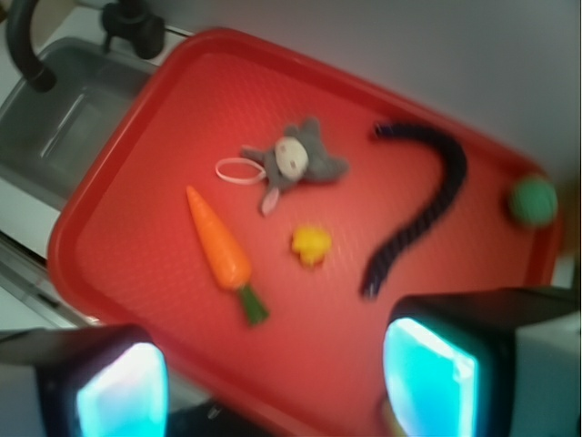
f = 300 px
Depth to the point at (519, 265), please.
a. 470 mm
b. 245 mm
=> b. 245 mm
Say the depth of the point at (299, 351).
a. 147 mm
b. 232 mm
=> b. 232 mm
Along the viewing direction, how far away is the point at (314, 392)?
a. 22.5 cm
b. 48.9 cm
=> a. 22.5 cm
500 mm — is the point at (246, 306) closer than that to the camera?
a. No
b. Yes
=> b. Yes
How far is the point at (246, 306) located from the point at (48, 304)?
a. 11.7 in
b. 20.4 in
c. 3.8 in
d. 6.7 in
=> d. 6.7 in
